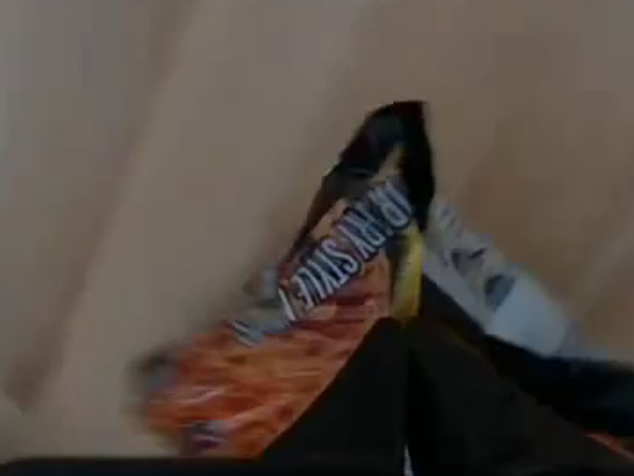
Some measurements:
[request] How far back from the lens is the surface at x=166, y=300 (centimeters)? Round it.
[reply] Looks like 21 centimeters.
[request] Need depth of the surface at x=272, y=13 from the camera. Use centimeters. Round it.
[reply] About 16 centimeters from the camera.
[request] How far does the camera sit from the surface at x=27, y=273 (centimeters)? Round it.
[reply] Maybe 21 centimeters.
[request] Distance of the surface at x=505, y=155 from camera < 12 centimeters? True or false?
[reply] false
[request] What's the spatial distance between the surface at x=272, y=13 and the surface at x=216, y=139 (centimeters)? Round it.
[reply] 4 centimeters or so.
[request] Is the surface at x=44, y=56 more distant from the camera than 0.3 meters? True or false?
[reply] false
